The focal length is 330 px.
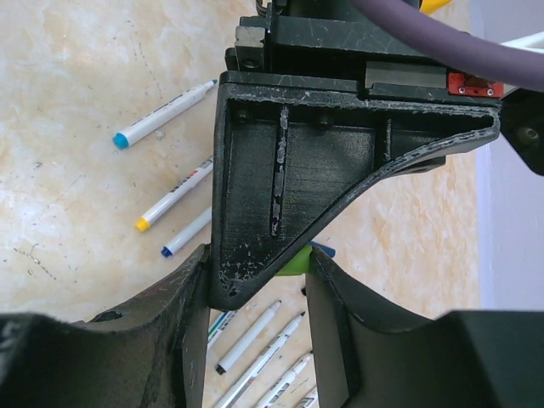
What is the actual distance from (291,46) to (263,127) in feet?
0.096

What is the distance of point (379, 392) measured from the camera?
0.063 metres

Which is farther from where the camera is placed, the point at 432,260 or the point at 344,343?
the point at 432,260

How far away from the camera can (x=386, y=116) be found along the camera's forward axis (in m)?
0.115

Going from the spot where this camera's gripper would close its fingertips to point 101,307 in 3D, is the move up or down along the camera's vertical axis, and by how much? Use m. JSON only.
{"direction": "down", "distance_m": 0.054}

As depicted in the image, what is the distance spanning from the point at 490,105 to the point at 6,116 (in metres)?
0.279

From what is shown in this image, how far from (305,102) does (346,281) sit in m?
0.059

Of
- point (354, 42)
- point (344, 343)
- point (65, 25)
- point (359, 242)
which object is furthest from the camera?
point (359, 242)

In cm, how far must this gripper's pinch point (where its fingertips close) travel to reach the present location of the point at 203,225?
15.0

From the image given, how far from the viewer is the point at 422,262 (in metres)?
0.467

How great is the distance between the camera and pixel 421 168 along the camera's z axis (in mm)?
153

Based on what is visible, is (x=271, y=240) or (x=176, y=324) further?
(x=271, y=240)

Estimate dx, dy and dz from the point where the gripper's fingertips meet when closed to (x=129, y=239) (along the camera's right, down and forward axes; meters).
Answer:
(-0.107, 0.005, 0.109)

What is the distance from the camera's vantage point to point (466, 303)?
1.705ft

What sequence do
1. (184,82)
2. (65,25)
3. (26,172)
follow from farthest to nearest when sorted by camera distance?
(184,82) → (65,25) → (26,172)

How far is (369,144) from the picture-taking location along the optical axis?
0.122m

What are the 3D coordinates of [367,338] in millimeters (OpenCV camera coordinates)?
(18, 25, 64)

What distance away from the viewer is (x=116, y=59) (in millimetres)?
267

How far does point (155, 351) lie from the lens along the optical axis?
0.066 m

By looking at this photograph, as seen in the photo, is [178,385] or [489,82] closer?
[178,385]

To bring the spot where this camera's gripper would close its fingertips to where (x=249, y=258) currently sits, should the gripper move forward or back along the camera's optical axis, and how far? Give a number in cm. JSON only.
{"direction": "back", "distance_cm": 2.8}

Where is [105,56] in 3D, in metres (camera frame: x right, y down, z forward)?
(-0.133, -0.120, 0.263)

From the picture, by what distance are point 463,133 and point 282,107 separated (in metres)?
0.062

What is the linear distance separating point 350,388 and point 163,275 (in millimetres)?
221

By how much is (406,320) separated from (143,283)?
0.233 meters

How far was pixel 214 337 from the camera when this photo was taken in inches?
10.96

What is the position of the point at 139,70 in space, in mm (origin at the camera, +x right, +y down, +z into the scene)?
(-111, -114, 277)
